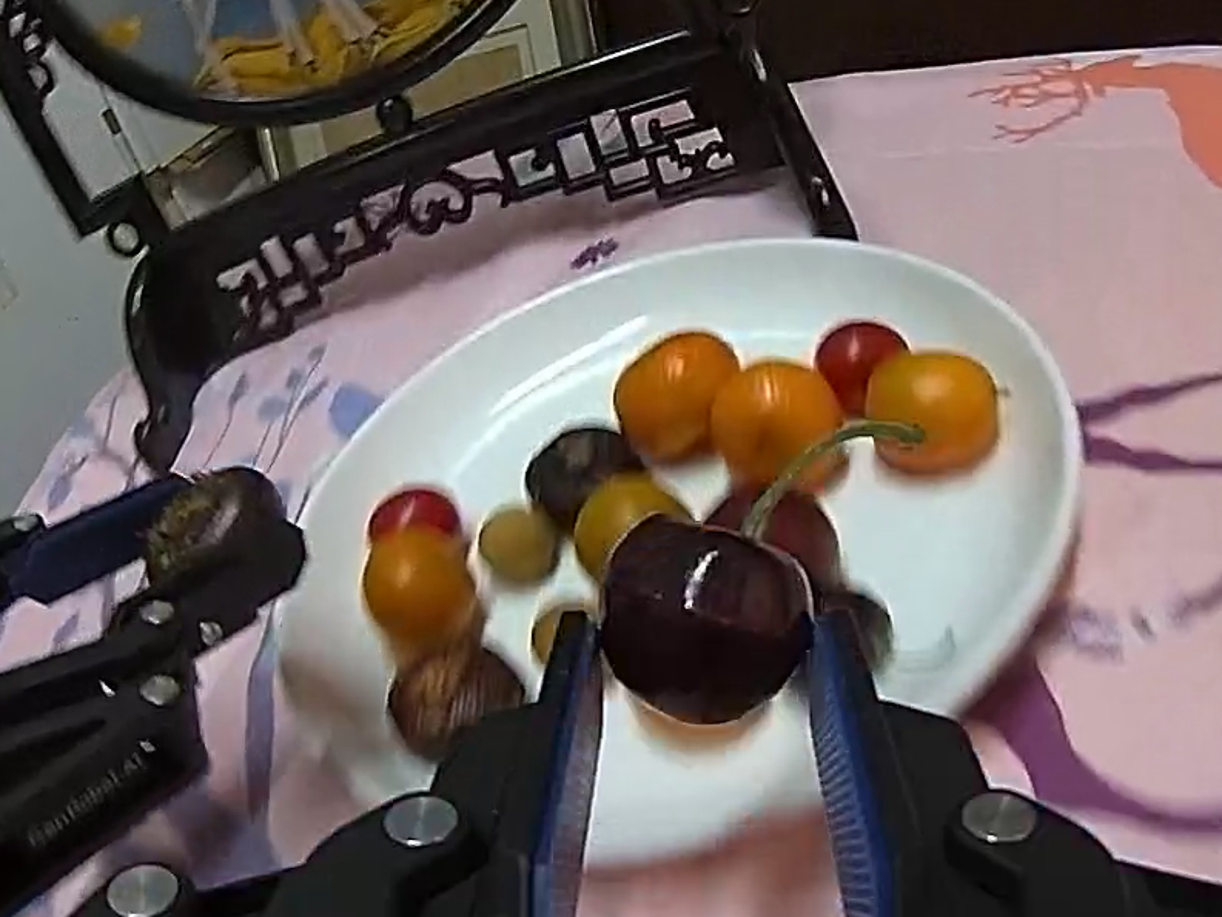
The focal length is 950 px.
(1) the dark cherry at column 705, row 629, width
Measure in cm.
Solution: 2.6
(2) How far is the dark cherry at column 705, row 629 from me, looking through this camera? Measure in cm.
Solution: 11.2
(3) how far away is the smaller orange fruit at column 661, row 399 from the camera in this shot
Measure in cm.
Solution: 30.4
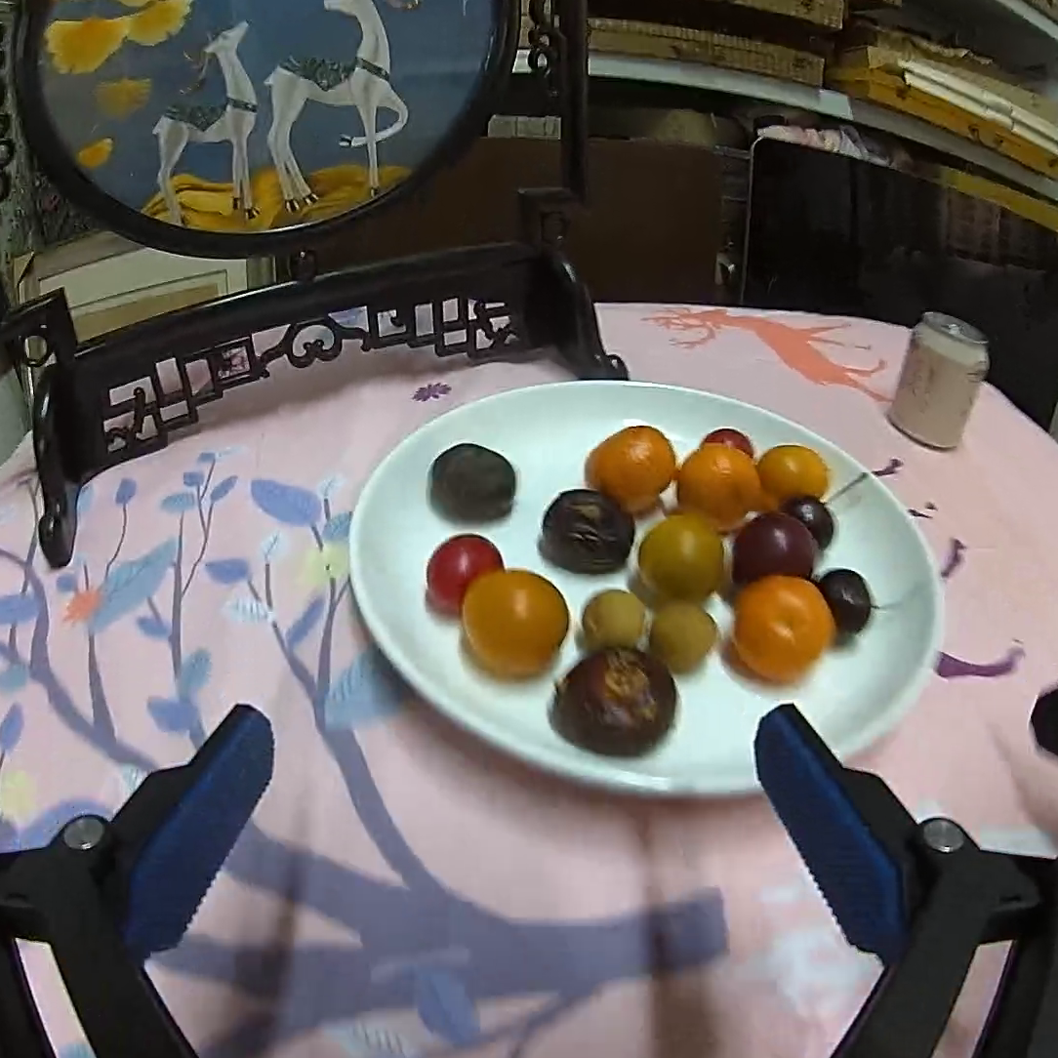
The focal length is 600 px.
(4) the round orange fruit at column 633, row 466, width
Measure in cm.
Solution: 3.5
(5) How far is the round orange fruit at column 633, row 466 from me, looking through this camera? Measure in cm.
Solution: 26.4
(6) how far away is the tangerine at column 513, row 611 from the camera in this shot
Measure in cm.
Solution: 19.8
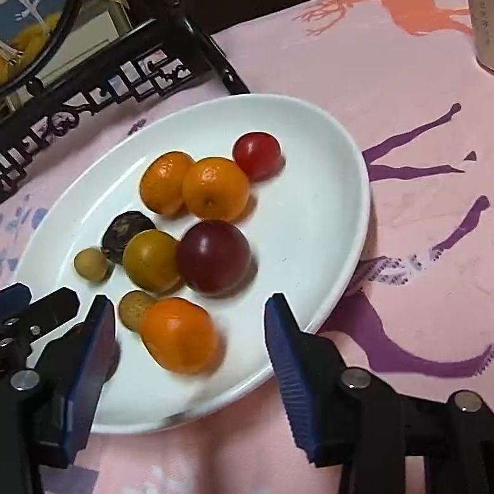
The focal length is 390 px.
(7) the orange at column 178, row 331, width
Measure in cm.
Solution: 4.0
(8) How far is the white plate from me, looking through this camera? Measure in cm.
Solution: 21.2
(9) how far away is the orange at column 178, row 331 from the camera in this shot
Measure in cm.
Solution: 17.2
